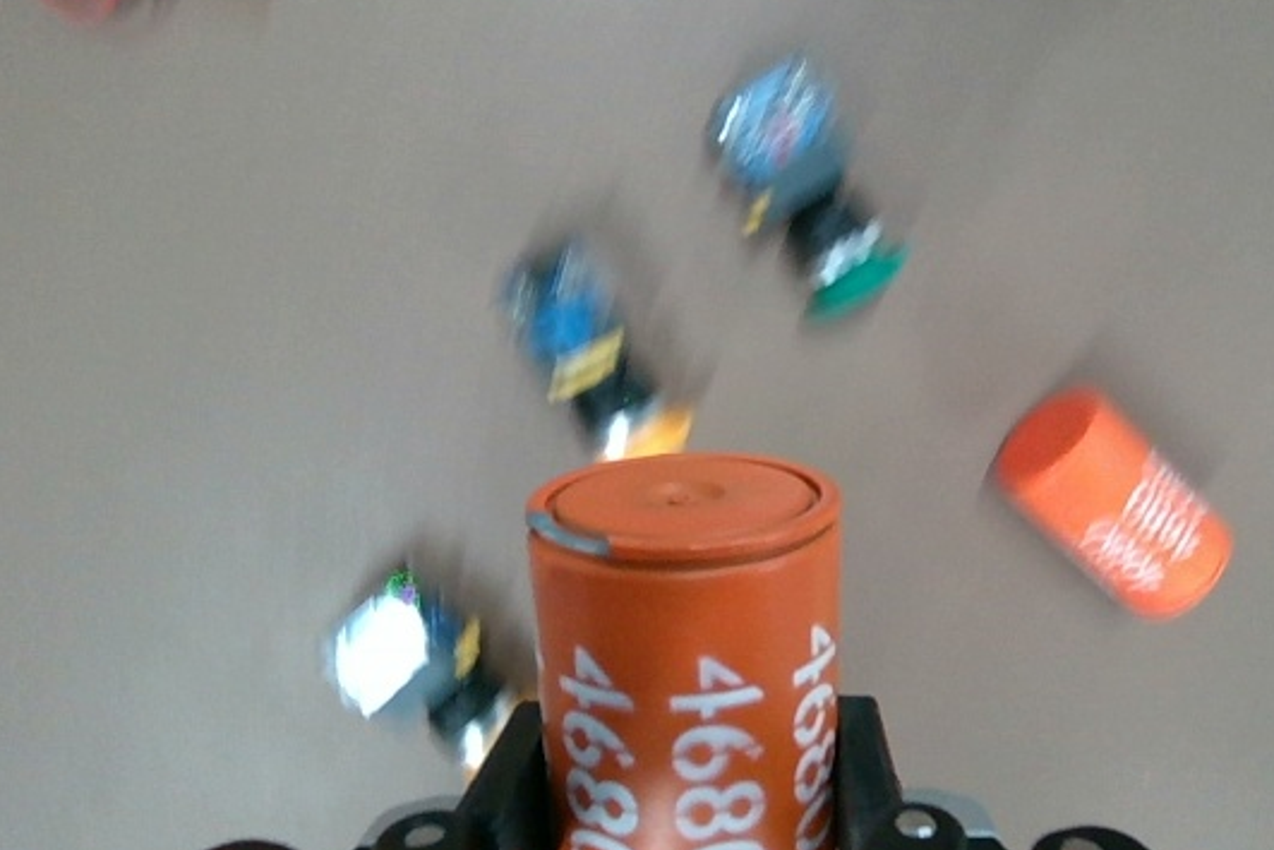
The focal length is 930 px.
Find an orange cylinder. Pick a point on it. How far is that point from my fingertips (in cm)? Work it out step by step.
Where the fingertips would meet: pixel (697, 748), depth ≈ 16.4 cm
Orange cylinder: pixel (682, 567), depth ≈ 11.4 cm
Forward = object depth - fingertip depth = 11.4 - 16.4 = -5.0 cm
Right of the fingertips ≈ 0.1 cm
Down from the fingertips ≈ -4.1 cm
Straight-line distance = √(forward² + right² + down²) = √((-5.0)² + 0.1² + (-4.1)²) = 6.5 cm
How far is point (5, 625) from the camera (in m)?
0.329
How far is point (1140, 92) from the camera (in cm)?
33.5
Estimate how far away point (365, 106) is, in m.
0.305
